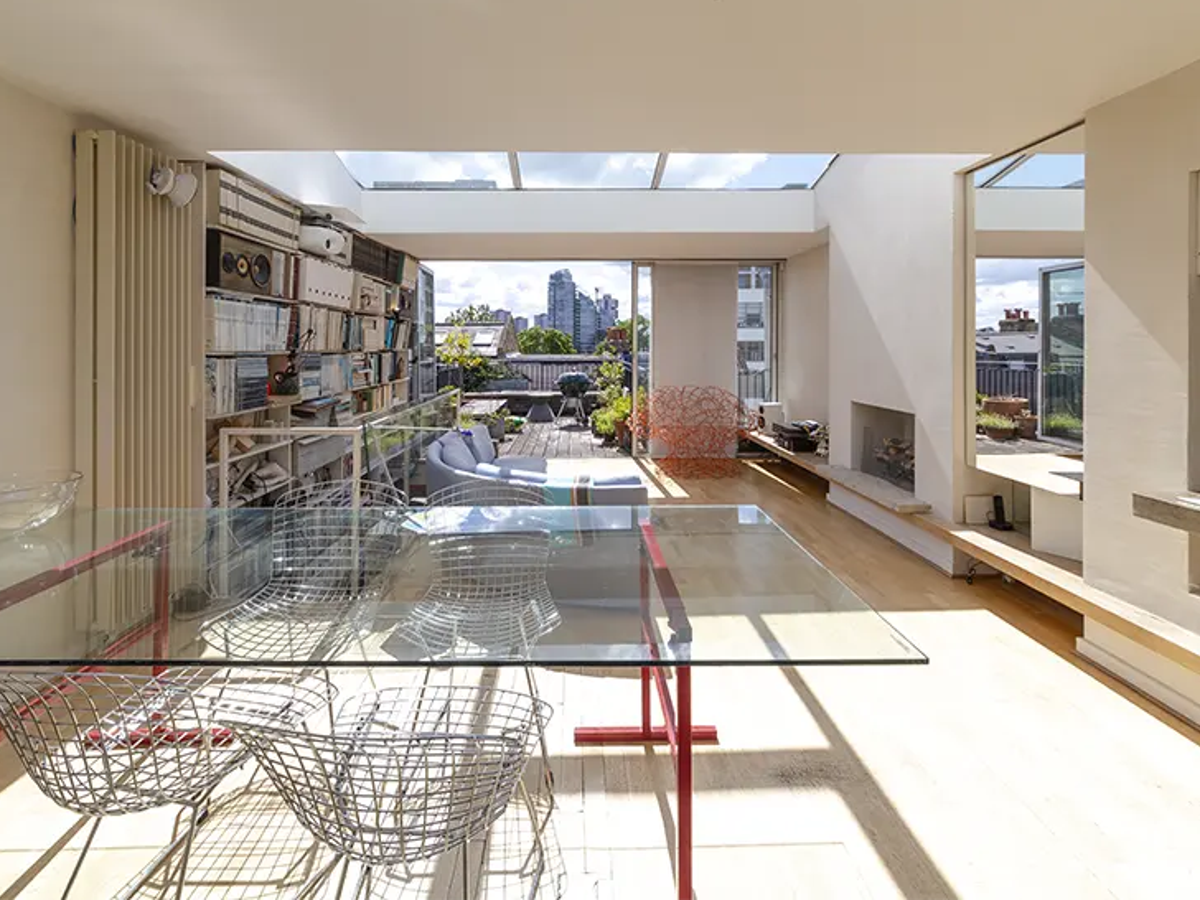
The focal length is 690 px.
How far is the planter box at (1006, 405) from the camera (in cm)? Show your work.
Opposite edges: (982, 406), (1031, 411)
Physical span ≈ 31.7 cm
Apparent span = √((1031 - 982)² + (411 - 406)²) = 49 px
Depth = focal length · physical span / apparent span = 690 · 31.7 / 49 = 446.4 cm
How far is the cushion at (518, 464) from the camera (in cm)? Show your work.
Opposite edges: (495, 461), (547, 466)
Physical span ≈ 39.4 cm
Apparent span = √((547 - 495)² + (466 - 461)²) = 52 px
Depth = focal length · physical span / apparent span = 690 · 39.4 / 52 = 522.8 cm
